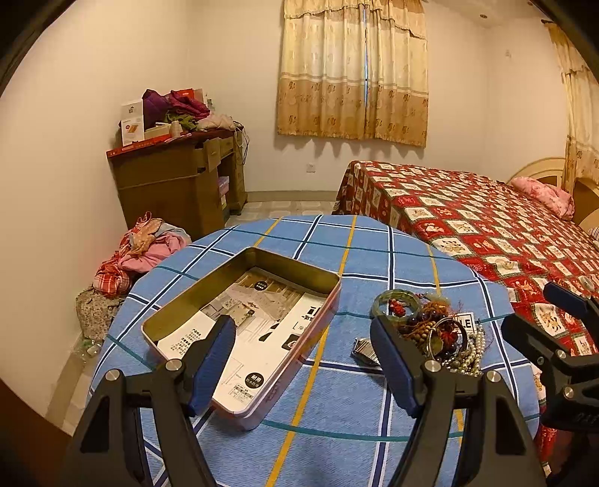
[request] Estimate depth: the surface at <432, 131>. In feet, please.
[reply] 6.0 ft
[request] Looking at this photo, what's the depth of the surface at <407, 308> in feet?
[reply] 0.9 ft
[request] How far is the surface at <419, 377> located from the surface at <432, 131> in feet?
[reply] 8.5 ft
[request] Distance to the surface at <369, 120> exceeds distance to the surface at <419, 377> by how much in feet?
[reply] 5.7 ft
